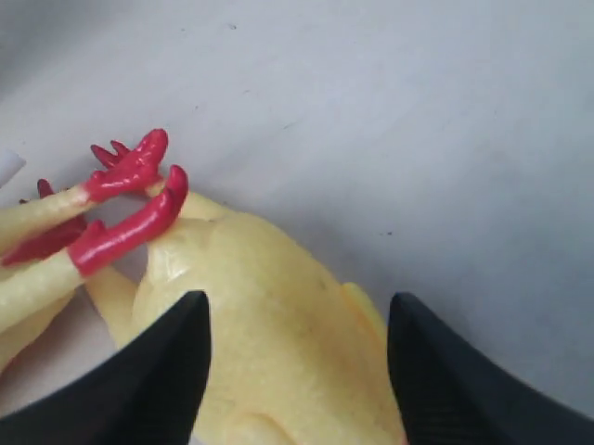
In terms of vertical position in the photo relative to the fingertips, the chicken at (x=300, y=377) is further down.
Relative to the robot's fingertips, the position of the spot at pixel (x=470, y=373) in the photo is lower.
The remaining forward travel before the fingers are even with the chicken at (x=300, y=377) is 0.9 inches.
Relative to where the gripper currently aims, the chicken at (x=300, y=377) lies 0.0 inches to the left and 1.5 inches down.
